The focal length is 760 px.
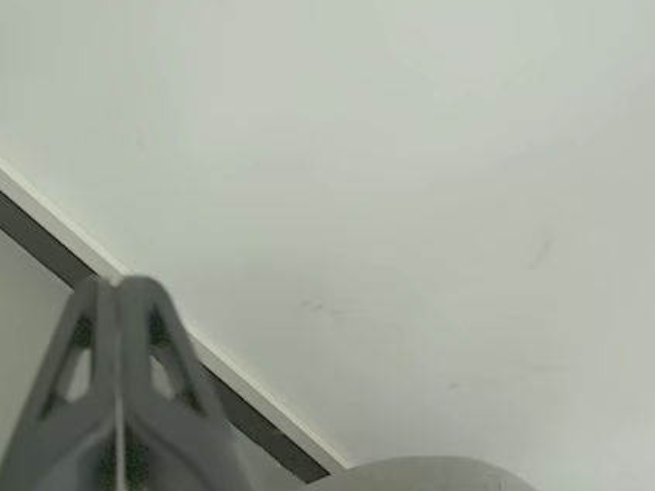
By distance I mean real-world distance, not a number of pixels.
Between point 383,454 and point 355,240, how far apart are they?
0.35 m

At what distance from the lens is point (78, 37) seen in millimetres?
666

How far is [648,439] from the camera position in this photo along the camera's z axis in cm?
104.7

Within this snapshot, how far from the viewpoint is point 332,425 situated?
39.82 inches

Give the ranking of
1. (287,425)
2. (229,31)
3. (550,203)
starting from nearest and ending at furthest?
(229,31)
(550,203)
(287,425)

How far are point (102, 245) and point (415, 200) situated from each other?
328 mm

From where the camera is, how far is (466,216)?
824mm

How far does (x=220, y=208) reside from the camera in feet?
2.60

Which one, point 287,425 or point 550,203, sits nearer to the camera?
point 550,203

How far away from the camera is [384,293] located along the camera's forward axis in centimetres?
88.1

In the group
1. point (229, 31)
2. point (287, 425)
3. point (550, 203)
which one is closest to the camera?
point (229, 31)

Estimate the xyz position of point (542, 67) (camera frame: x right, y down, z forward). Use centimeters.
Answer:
(18.0, -15.6, 73.5)

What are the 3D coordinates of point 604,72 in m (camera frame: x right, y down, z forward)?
(0.231, -0.151, 0.744)

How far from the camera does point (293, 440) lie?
1006 millimetres

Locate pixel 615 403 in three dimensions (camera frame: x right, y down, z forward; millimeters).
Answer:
(323, 184, 1004)

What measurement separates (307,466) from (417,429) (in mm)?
148

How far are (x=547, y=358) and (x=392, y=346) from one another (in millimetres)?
169

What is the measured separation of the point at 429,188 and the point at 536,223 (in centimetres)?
11.5

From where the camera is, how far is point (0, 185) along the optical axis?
0.74m

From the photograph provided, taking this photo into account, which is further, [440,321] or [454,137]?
[440,321]

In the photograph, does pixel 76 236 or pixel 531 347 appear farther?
pixel 531 347

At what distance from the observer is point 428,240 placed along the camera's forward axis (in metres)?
0.84

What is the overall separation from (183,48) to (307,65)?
0.371ft
